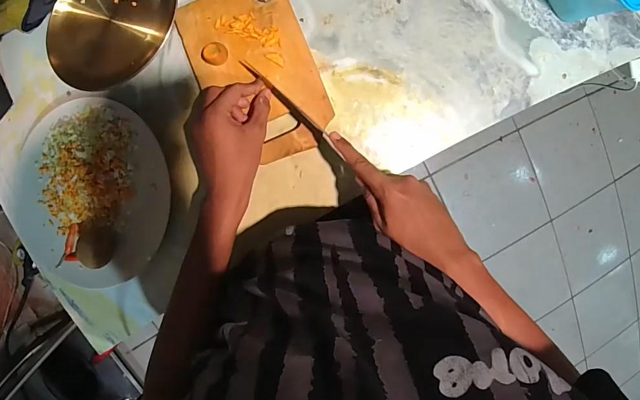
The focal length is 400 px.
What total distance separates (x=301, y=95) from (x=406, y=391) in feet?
1.155

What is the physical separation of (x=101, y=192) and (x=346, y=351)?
38.7 centimetres

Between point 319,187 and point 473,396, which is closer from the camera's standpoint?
point 473,396

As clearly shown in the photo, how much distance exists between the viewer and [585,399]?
0.176 meters

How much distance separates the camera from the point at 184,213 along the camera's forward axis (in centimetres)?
49.0

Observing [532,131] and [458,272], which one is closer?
[458,272]

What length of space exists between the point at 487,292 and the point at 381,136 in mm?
232

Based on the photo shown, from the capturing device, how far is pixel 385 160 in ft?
1.631

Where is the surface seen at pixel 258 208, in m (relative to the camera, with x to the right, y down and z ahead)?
(-0.077, 0.010, 0.495)

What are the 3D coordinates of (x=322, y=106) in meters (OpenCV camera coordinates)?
(0.002, -0.111, 0.463)

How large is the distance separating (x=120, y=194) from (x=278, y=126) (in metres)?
0.220

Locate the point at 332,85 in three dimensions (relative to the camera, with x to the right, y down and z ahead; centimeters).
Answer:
(1.5, -14.1, 47.3)

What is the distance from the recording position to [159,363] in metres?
0.362

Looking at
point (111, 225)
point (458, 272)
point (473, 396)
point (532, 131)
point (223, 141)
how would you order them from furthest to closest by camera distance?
1. point (532, 131)
2. point (111, 225)
3. point (223, 141)
4. point (458, 272)
5. point (473, 396)

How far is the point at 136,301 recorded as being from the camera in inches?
20.05

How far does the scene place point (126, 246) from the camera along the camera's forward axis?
0.483 m

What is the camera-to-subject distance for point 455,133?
48.9 cm

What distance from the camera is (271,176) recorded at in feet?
1.598

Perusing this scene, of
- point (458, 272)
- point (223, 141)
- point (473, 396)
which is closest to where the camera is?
point (473, 396)

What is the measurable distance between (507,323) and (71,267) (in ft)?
1.839

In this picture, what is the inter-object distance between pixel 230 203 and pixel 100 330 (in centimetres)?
31.8

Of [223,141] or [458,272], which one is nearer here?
[458,272]

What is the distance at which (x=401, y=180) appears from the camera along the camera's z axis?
396mm
